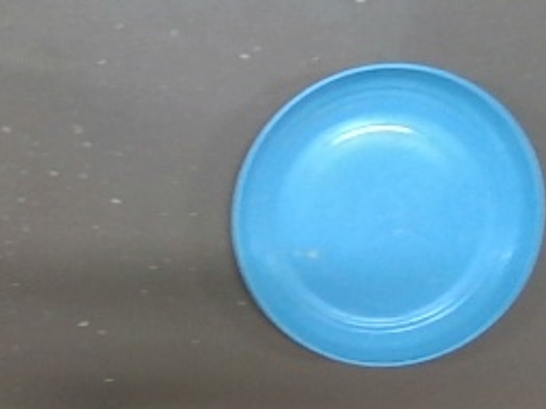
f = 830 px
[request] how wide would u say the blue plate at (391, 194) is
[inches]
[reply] My estimate is 7.8 in.
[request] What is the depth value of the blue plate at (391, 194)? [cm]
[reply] About 54.9 cm.
